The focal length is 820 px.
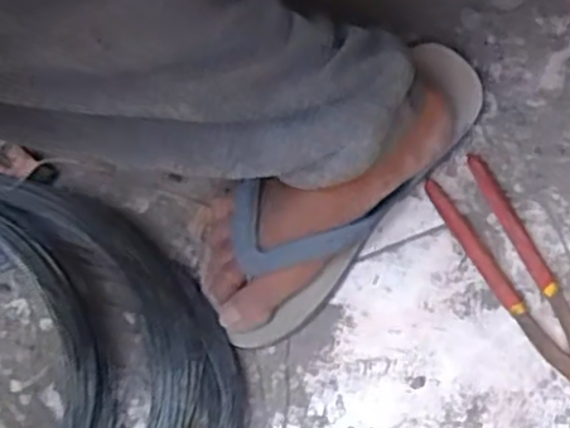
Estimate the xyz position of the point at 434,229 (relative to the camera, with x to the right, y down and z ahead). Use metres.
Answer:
(0.119, 0.011, 0.641)

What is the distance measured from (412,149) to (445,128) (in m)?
0.039

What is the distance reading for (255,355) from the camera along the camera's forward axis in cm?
62.9

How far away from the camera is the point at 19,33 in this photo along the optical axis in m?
0.412

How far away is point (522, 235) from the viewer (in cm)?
61.4

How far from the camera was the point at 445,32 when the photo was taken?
0.707 m

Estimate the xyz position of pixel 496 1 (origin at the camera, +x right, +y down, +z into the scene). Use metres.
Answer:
(0.178, -0.176, 0.687)

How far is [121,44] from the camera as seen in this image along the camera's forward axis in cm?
43.9

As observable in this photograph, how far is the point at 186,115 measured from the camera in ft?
1.567

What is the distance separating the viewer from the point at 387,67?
538 mm

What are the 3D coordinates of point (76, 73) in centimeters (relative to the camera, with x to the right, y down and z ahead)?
(-9.3, -6.4, 43.9)

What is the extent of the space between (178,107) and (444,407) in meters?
0.287

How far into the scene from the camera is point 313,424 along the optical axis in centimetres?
60.7

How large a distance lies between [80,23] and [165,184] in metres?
0.272

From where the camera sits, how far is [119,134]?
19.96 inches
